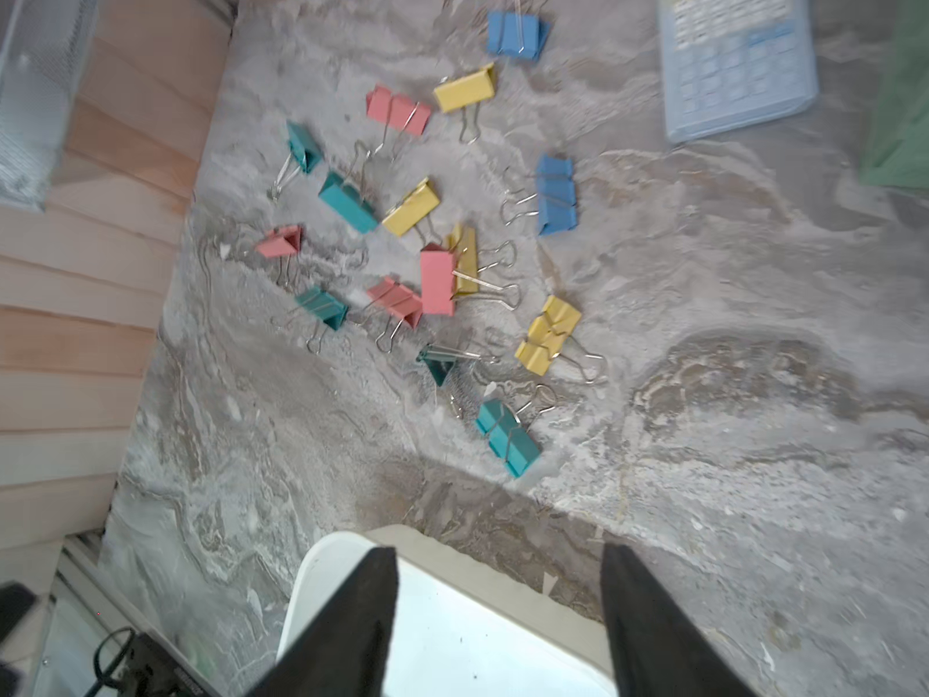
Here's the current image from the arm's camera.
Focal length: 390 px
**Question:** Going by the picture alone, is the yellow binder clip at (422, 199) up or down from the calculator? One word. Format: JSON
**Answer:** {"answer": "down"}

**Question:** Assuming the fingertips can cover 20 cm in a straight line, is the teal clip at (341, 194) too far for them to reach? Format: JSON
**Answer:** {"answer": true}

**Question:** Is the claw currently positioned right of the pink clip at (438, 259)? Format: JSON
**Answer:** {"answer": true}

